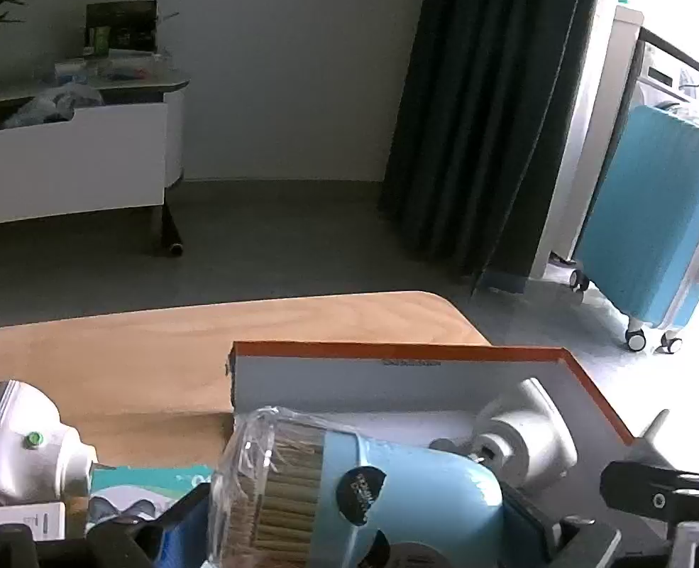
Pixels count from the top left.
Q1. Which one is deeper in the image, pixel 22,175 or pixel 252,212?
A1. Pixel 252,212.

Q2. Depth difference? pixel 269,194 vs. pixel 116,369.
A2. Around 4.2 feet, I think.

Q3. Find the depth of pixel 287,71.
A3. About 4.6 feet from the camera.

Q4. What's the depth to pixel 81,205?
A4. 3.3 feet or so.

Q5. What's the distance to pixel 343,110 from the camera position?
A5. Approximately 5.0 feet.

